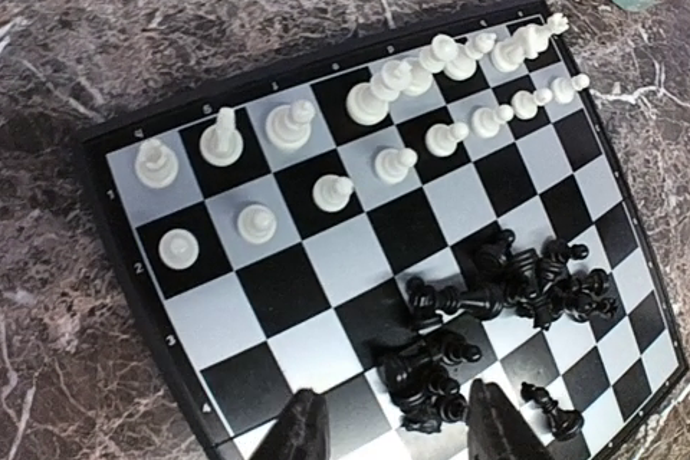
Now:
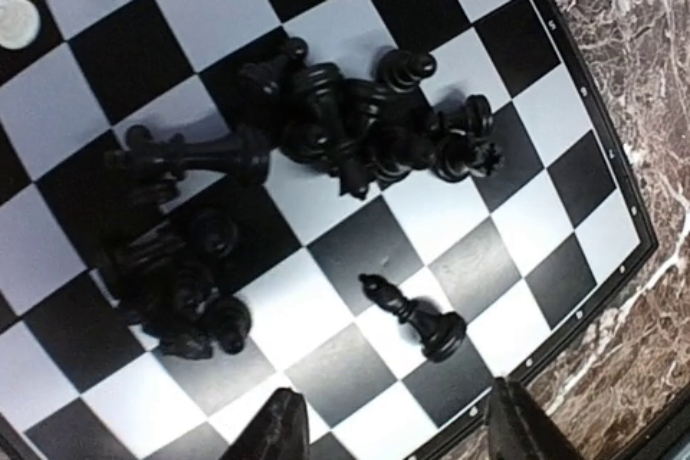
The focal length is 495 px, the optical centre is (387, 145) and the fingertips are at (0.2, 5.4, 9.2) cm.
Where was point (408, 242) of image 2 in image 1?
[553, 360]
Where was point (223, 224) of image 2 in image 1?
[460, 345]
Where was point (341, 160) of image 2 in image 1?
[537, 307]
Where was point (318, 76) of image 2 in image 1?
[527, 257]
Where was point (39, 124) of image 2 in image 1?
[341, 267]
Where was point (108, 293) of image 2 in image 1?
[377, 388]
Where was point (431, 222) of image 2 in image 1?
[566, 347]
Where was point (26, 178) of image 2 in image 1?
[327, 304]
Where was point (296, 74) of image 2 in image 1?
[511, 252]
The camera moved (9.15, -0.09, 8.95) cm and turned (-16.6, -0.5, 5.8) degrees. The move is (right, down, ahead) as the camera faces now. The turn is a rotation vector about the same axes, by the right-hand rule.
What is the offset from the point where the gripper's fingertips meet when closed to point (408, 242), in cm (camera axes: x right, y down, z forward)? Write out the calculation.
Match in image 1: (553, 360)
Lens distortion: too large to triangulate
Depth: about 16.9 cm
Right of the camera = (x - centre x) * depth / focal length = (408 - 387) * 16.9 / 495 = 0.7 cm
Down from the camera = (y - centre y) * depth / focal length = (242 - 145) * 16.9 / 495 = 3.3 cm
From the fingertips = (right, down, depth) - fingertips = (0.7, 3.3, 16.9) - (0.2, 5.4, 9.2) = (0.5, -2.1, 7.7) cm
Would closing now pinch that exact spot? no
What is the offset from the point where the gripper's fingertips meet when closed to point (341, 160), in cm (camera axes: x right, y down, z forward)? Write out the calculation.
Match in image 1: (537, 307)
Lens distortion: too large to triangulate
Depth: about 14.2 cm
Right of the camera = (x - centre x) * depth / focal length = (341 - 387) * 14.2 / 495 = -1.3 cm
Down from the camera = (y - centre y) * depth / focal length = (160 - 145) * 14.2 / 495 = 0.4 cm
From the fingertips = (right, down, depth) - fingertips = (-1.3, 0.4, 14.2) - (0.2, 5.4, 9.2) = (-1.5, -5.0, 5.0) cm
Would closing now pinch that exact spot? no
